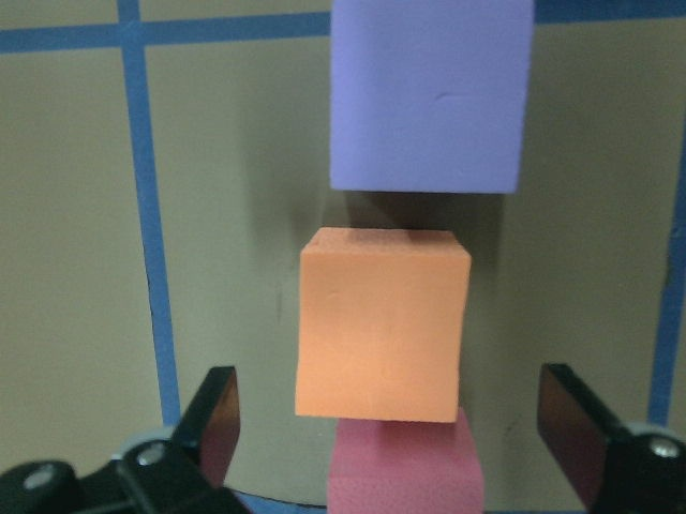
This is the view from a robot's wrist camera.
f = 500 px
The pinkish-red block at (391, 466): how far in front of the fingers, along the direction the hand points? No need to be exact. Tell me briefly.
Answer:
3 cm.
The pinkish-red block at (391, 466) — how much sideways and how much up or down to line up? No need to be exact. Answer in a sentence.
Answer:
Go 0 cm right and 5 cm down.
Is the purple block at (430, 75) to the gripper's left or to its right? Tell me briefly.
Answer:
Right, I think.
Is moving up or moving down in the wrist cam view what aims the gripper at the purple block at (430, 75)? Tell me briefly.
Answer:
Up in the wrist-cam view.
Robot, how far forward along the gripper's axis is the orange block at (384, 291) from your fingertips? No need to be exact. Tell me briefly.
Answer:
2 cm from the fingertips.
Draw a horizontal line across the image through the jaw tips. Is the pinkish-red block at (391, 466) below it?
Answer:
Yes.
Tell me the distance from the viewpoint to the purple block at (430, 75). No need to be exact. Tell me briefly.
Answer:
Roughly 15 cm.
